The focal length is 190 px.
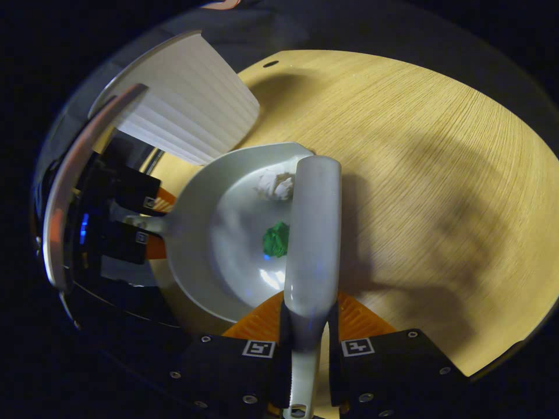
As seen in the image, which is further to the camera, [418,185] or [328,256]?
[418,185]

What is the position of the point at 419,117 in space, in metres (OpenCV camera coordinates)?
(0.178, -0.147, 0.176)

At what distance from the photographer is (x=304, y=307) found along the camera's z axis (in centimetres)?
10.0

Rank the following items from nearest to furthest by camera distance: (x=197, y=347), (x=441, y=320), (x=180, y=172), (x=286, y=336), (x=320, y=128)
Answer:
(x=197, y=347) < (x=286, y=336) < (x=441, y=320) < (x=320, y=128) < (x=180, y=172)

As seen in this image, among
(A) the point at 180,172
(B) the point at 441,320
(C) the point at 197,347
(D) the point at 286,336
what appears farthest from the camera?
(A) the point at 180,172

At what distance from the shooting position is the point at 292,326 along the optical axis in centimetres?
9.9

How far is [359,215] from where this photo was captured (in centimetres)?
18.2

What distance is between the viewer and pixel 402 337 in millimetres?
50

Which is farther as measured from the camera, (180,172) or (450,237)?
(180,172)

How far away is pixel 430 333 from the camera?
10.1cm

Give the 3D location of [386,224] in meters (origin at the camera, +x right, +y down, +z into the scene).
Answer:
(0.103, 0.014, 0.164)

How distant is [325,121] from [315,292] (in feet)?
0.824

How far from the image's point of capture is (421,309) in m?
0.118

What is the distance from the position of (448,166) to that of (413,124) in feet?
0.263

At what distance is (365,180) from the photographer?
7.53 inches

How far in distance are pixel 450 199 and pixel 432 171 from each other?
0.040 m

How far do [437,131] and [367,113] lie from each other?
101 millimetres

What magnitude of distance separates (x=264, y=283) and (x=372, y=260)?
123 mm

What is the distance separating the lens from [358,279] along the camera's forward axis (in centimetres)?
16.1

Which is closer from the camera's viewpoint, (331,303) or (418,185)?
(331,303)

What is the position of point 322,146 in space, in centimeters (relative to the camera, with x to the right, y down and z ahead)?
(5.4, -9.5, 23.4)

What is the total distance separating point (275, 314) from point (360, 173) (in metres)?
0.179

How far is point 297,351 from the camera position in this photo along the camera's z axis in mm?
96
